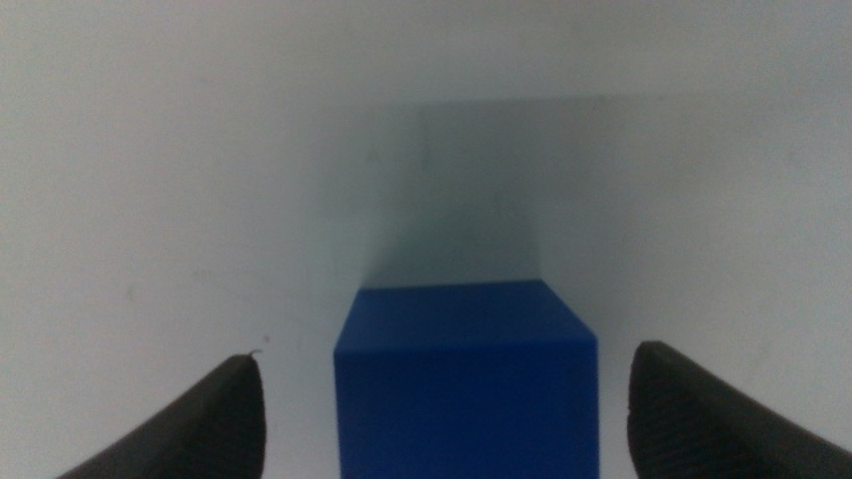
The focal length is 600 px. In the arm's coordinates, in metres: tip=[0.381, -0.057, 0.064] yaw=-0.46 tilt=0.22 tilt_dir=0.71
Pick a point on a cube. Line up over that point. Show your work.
Cube: at (465, 379)
Where the gripper would land: (445, 396)
Gap right in the picture ≈ 0.004 m
Gap up in the picture ≈ 0.004 m
Picture right, in the arm's axes = (cos(yaw), sin(yaw)) = (cos(-0.46), sin(-0.46)) = (0.896, -0.444)
Picture up, in the arm's axes = (-sin(yaw), cos(yaw)) = (0.444, 0.896)
Move = gap right × picture right + gap up × picture up = 0.004 × (0.896, -0.444) + 0.004 × (0.444, 0.896) = (0.005, 0.002) m
New position = tip + move = (0.381, -0.057) + (0.005, 0.002) = (0.386, -0.055) m
Length of the move = √(0.005² + 0.002²) = 0.005 m
Lined up to begin with (within 0.02 m)? 0.005 < 0.02, so yes
